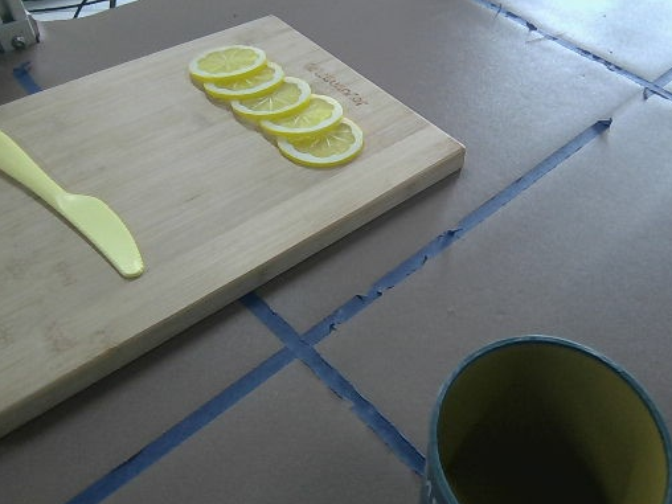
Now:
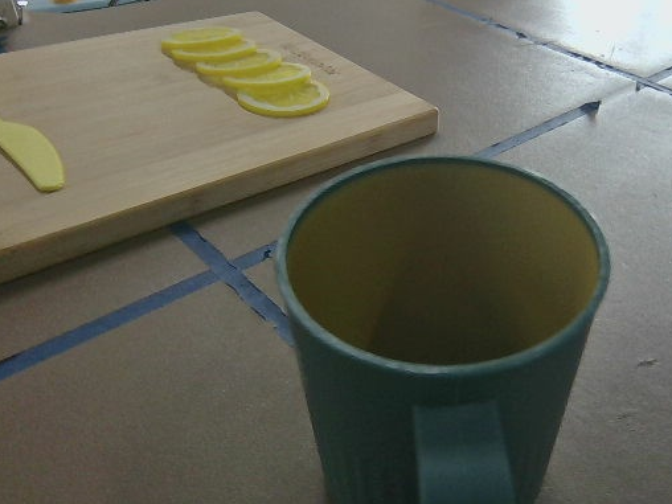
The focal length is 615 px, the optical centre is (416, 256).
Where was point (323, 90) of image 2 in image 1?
[356, 132]
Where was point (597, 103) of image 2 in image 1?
[608, 121]
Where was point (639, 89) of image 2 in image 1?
[647, 98]
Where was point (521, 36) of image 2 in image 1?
[532, 28]
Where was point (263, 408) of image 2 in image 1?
[357, 489]
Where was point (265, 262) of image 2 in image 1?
[332, 335]
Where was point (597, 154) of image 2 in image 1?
[610, 186]
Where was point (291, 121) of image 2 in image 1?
[332, 172]
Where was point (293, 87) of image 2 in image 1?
[328, 131]
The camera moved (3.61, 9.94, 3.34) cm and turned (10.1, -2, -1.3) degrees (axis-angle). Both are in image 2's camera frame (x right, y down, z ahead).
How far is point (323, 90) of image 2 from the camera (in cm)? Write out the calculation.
Same point in image 1: (356, 132)
Lens distortion: small
Corrected for the turn = (356, 132) rotated by (-10.1, 2, 1.3) degrees = (380, 241)
Shift in y = 241 − 90 = 151 px
Pixels from centre = 241 − 256 = -15 px
Depth = (focal length × move down − pixels from centre × move ahead) / shift = (615 × 9.94 − (-15) × 3.34) / 151 = (6113.1 − (-50.1)) / 151 = 6163.2 / 151 = 40.8 cm
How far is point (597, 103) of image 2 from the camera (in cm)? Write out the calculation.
Same point in image 1: (608, 121)
Lens distortion: small
Corrected for the turn = (608, 121) rotated by (-10.1, 2, 1.3) degrees = (629, 235)
Shift in y = 235 − 103 = 132 px
Pixels from centre = 235 − 256 = -21 px
Depth = (focal length × move down − pixels from centre × move ahead) / shift = (615 × 9.94 − (-21) × 3.34) / 132 = (6113.1 − (-70.14)) / 132 = 6183.24 / 132 = 46.8 cm
